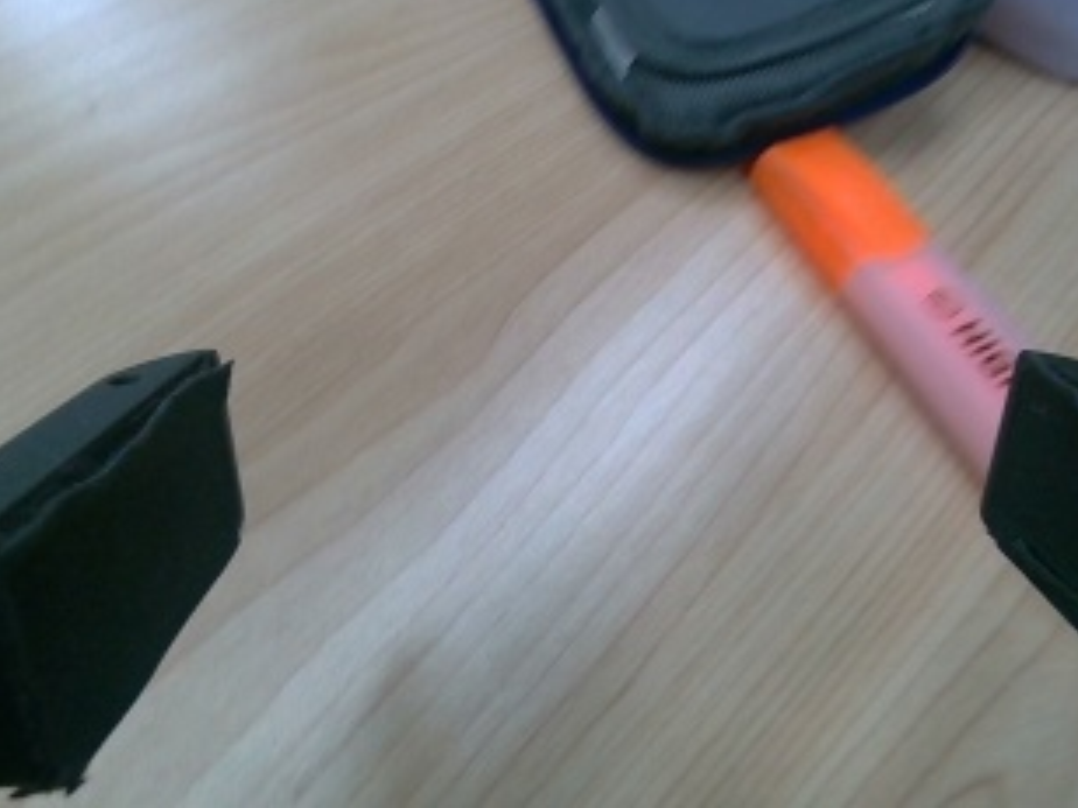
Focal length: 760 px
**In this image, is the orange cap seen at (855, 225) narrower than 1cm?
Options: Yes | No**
No

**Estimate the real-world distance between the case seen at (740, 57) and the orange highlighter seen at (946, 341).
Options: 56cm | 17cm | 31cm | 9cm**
9cm

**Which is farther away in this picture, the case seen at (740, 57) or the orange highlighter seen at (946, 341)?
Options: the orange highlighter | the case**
the case

